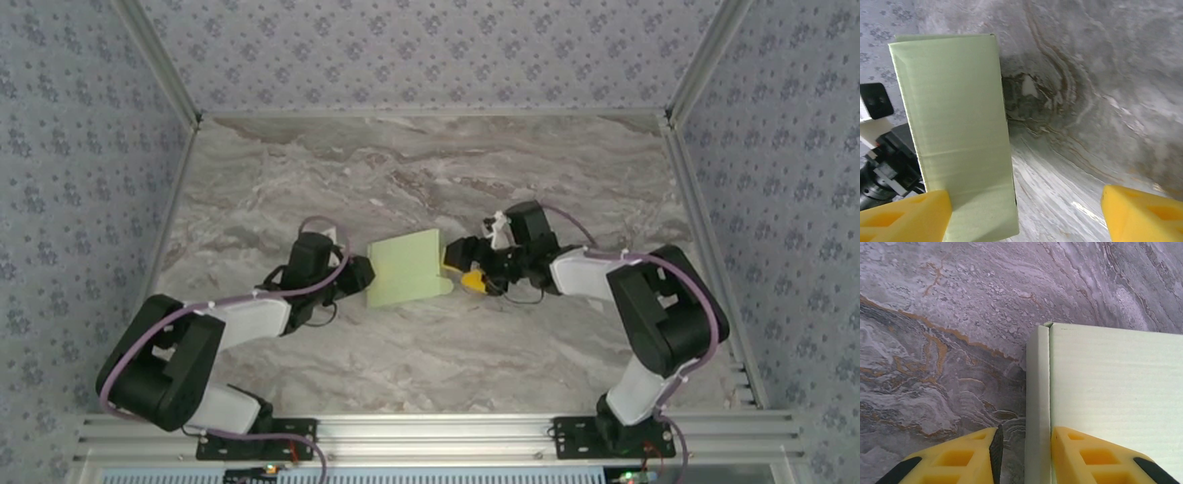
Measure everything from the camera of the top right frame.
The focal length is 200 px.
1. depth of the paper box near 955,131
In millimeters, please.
It's about 87 mm away.
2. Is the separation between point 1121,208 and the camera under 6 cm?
no
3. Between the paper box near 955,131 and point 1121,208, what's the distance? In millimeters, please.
The distance is about 75 mm.
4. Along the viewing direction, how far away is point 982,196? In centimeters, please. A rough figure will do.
Around 10 cm.
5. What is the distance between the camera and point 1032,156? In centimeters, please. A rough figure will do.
I'd estimate 18 cm.
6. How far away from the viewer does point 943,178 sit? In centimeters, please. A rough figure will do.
9 cm, roughly.
